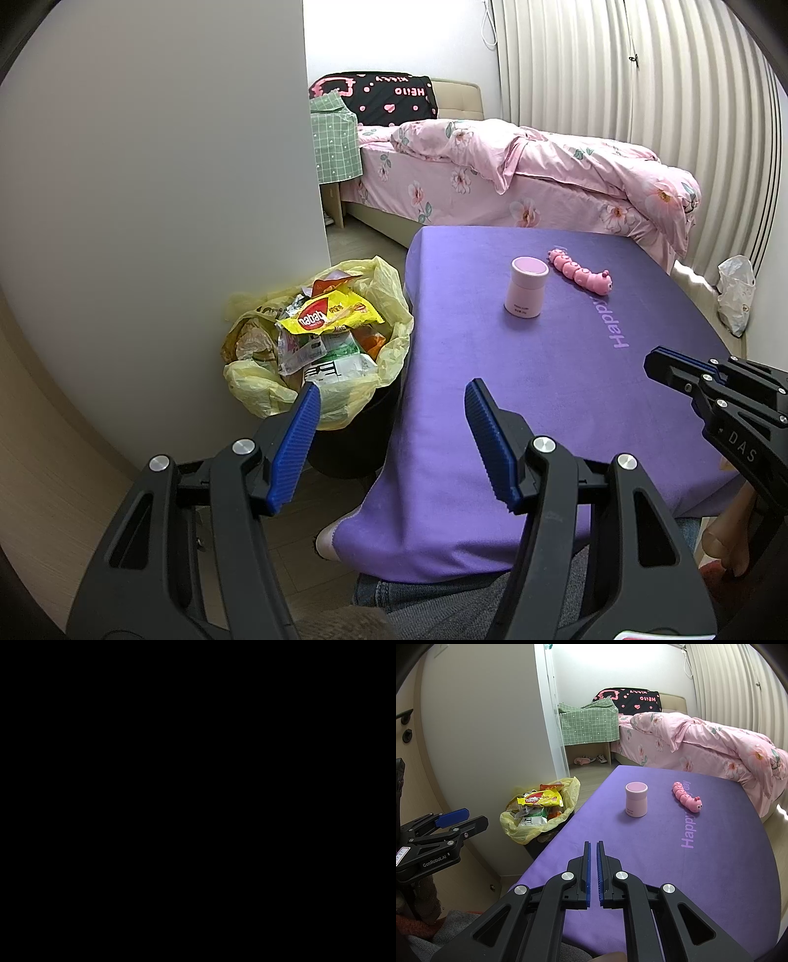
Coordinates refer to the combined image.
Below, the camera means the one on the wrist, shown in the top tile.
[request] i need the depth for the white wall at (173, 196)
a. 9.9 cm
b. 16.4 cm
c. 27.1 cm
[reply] c
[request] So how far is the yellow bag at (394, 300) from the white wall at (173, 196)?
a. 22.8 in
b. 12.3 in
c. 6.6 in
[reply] b
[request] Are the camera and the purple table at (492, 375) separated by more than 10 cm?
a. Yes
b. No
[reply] a
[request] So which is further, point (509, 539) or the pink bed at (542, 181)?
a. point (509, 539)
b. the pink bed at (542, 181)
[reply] b
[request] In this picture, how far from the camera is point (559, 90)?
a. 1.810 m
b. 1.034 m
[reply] a
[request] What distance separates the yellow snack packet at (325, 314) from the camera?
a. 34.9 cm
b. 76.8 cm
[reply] a
